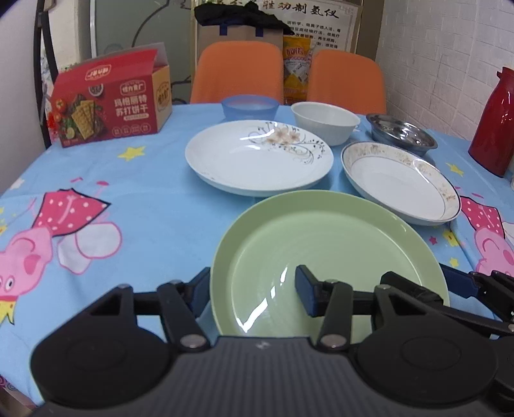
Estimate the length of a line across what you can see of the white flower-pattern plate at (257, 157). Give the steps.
Real span ≈ 17.2 cm
Edges: (185, 158), (333, 158)
Span in pixels = 333 - 185 = 148 px
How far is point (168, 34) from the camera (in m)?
1.031
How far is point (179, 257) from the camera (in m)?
0.187
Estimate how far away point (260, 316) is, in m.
0.141
